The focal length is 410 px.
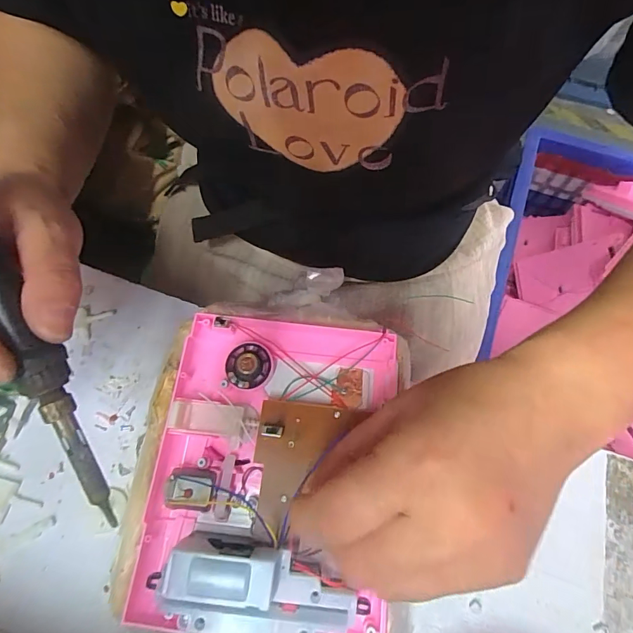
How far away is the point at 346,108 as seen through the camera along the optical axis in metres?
0.20

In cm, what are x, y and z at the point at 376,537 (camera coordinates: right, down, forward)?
(2.2, 7.7, 15.7)

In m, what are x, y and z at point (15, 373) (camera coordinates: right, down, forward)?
(-0.117, 0.021, 0.168)

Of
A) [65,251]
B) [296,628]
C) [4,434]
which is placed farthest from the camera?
[4,434]

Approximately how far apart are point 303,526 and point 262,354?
0.12 meters

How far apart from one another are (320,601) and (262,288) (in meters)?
0.25

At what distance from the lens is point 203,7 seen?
0.19 meters

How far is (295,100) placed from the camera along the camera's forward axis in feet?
0.66

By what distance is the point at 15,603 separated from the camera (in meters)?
0.26

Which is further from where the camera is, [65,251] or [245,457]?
[245,457]

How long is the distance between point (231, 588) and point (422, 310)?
28.0cm

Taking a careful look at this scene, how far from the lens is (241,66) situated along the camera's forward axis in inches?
7.70

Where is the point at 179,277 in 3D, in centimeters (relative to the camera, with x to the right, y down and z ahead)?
(-13.8, -4.2, 42.1)

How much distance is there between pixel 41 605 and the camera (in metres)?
0.26

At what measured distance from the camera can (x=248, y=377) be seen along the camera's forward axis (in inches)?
10.45

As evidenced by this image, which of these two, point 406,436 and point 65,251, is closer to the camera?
point 406,436

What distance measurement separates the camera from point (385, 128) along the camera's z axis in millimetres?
203

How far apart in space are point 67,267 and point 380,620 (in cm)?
22.8

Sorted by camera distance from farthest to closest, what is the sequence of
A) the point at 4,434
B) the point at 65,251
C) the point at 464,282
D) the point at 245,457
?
the point at 464,282
the point at 4,434
the point at 245,457
the point at 65,251

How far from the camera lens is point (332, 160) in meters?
0.24

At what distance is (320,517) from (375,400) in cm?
11.2

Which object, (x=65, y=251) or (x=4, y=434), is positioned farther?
(x=4, y=434)

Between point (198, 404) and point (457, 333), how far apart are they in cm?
26.8
